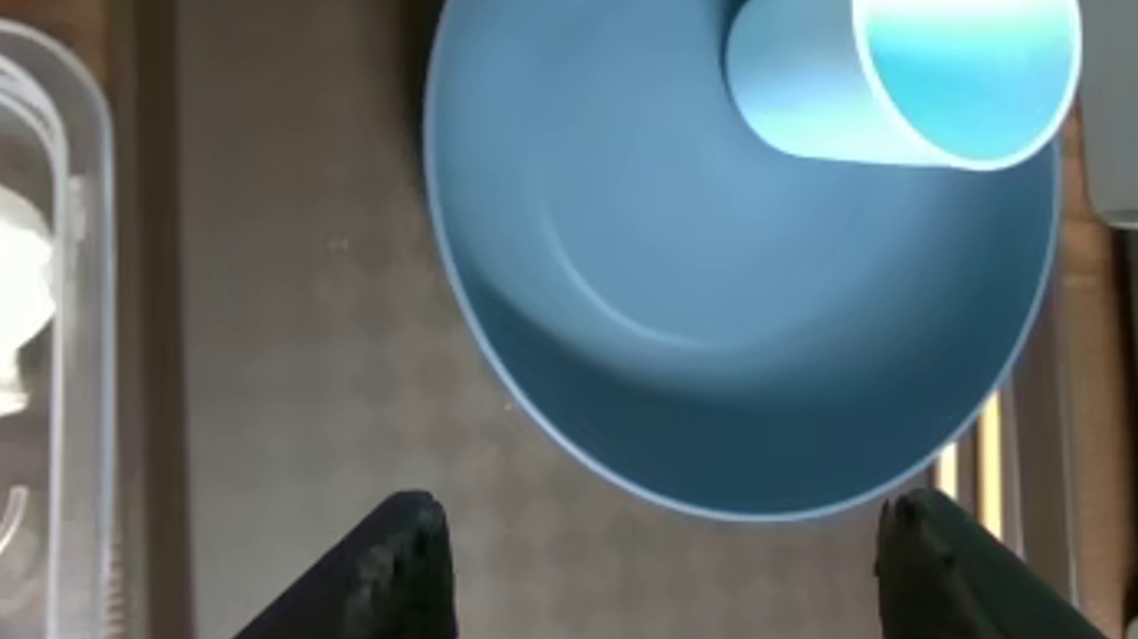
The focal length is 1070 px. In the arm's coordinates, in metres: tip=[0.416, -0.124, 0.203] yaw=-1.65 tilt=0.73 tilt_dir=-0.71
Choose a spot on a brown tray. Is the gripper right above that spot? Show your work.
Brown tray: pixel (667, 630)
Going straight down, the gripper lands at: (298, 373)
Error right in the image ≈ 0.109 m
Error up in the image ≈ -0.079 m
Image right, in the arm's axes = (cos(yaw), sin(yaw)) = (cos(-1.65), sin(-1.65)) = (-0.079, -0.997)
Image up, in the arm's axes = (-sin(yaw), cos(yaw)) = (0.997, -0.079)
Move = error right · image right + error up · image up = 0.109 · (-0.079, -0.997) + (-0.079) · (0.997, -0.079) = (-0.087, -0.102) m
New position = tip + move = (0.416, -0.124) + (-0.087, -0.102) = (0.329, -0.226) m
Distance to move = √((-0.087)² + (-0.102)²) = 0.134 m
Lined up (within 0.02 m)? 0.134 ≥ 0.02, so no
